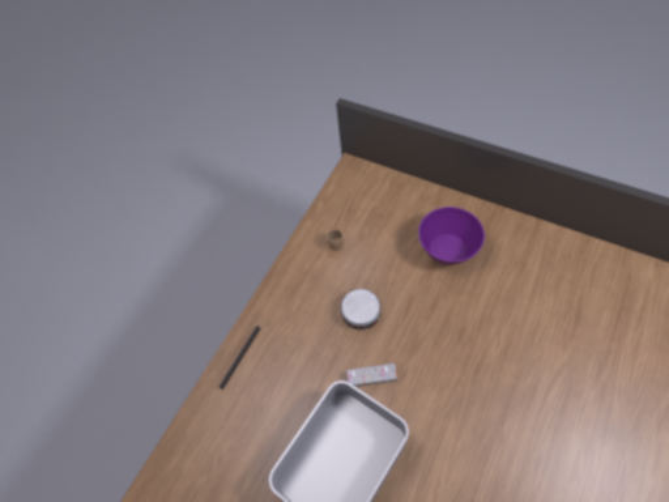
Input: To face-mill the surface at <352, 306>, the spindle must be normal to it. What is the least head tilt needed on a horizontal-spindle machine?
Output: 90 degrees.
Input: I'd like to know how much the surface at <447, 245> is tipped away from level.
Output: 0 degrees.
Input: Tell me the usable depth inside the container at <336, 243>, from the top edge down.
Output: 4 centimeters.
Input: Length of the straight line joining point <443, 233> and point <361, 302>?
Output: 27 centimeters.
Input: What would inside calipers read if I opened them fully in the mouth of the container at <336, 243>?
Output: 3 centimeters.
